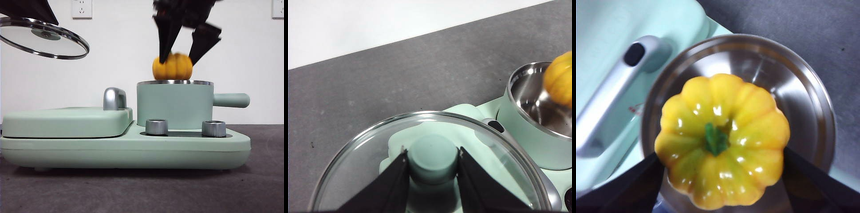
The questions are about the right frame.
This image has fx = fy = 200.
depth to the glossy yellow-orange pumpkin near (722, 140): 10 cm
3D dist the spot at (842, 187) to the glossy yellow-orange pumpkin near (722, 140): 5 cm
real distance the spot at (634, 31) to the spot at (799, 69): 18 cm
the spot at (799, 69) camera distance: 15 cm
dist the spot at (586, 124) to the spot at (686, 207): 12 cm
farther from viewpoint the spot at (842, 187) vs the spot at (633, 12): the spot at (633, 12)
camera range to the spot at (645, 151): 17 cm
